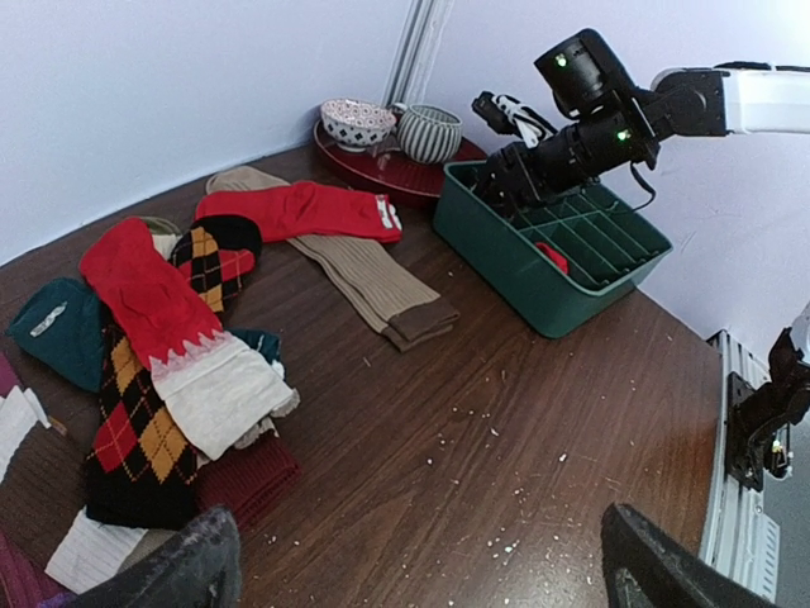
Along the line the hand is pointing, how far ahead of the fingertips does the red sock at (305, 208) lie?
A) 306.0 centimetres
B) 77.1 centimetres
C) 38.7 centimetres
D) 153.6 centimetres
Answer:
C) 38.7 centimetres
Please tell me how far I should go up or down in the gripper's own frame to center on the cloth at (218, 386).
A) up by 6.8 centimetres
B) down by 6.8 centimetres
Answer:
B) down by 6.8 centimetres
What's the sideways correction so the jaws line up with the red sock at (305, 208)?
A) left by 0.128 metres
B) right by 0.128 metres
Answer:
A) left by 0.128 metres
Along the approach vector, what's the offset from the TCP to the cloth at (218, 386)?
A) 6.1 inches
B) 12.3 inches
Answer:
A) 6.1 inches
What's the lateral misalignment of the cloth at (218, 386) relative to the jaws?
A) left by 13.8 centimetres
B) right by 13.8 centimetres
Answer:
A) left by 13.8 centimetres
